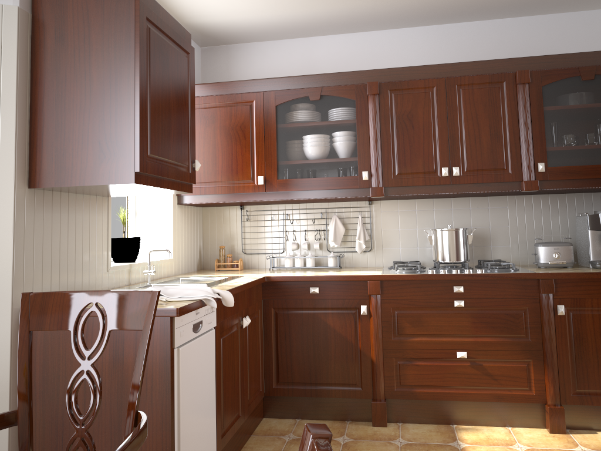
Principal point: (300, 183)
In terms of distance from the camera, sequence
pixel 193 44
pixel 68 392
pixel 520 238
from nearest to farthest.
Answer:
pixel 68 392 < pixel 520 238 < pixel 193 44

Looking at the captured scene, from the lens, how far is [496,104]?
299 cm

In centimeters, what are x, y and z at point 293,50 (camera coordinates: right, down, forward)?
(-5, -96, 372)

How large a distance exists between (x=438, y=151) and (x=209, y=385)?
180 cm

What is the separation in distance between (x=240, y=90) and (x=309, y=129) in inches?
20.4

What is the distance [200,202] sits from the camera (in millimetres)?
3281

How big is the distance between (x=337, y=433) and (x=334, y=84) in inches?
77.8

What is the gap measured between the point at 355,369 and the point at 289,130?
4.76 ft

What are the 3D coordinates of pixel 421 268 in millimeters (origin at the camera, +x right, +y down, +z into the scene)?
(743, 518, 3194)

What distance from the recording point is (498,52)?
3463 millimetres

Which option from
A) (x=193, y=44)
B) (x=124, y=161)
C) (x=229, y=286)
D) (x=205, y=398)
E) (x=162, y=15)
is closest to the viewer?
(x=124, y=161)

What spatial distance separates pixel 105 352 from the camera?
1838 millimetres

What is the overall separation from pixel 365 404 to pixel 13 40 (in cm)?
247

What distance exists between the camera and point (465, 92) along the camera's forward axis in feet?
9.93

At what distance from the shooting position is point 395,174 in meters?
3.07

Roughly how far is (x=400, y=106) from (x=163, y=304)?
1853 mm

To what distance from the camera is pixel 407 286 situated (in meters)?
2.88

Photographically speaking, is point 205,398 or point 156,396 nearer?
point 156,396

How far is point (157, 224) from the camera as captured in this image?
3241 mm

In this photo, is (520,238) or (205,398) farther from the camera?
(520,238)

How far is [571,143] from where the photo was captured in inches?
114

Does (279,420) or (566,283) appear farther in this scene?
(279,420)

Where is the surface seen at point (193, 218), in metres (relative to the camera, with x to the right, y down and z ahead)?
(-0.74, 0.24, 3.56)
